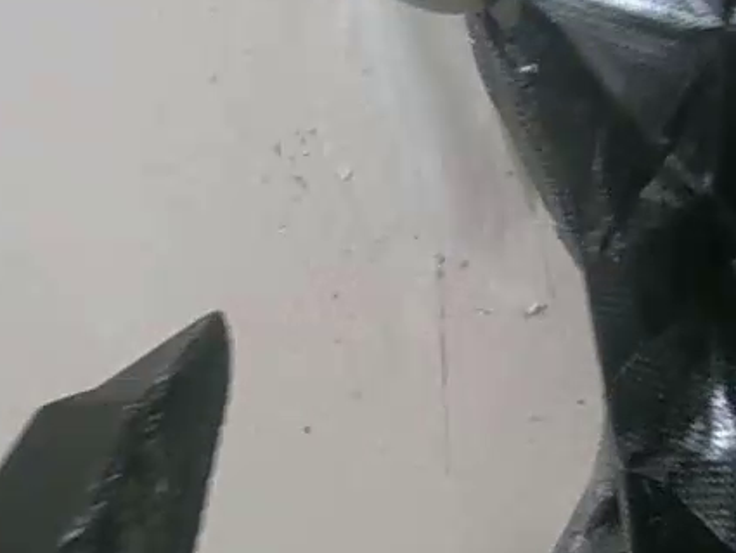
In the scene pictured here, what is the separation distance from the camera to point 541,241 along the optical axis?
0.17m

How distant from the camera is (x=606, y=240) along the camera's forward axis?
11.2 cm

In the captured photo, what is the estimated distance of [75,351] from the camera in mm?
386

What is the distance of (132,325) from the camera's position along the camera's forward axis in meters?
0.33

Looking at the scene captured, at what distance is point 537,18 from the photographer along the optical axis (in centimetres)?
11.4

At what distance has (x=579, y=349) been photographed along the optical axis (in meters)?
0.18
